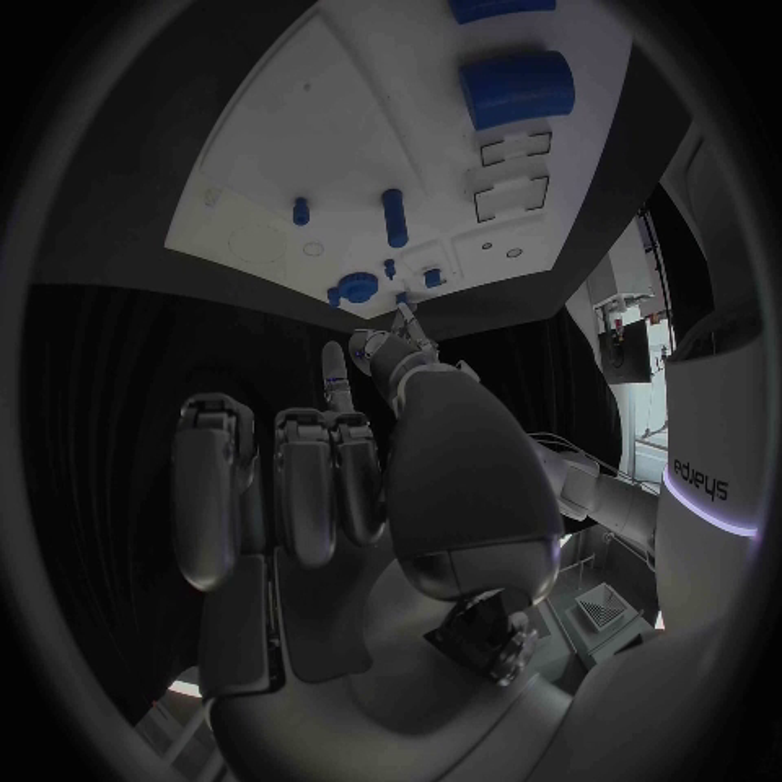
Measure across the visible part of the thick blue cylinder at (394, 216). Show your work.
True size ≈ 4.1 cm
Opposite edges: (390, 189), (399, 246)
Size in pixels = sqrt((399 - 390)^2 + (246 - 189)^2) = 58 px
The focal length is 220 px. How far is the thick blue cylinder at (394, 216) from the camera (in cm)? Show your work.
Distance = focal length * true size / size in pixels = 220 * 4.1 / 58 = 15.6 cm
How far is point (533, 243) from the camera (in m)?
0.228
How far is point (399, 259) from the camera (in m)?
0.271
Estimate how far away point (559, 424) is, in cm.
113.3
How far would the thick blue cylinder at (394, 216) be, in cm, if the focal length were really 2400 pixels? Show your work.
Distance = focal length * true size / size in pixels = 2400 * 4.1 / 58 = 169.7 cm
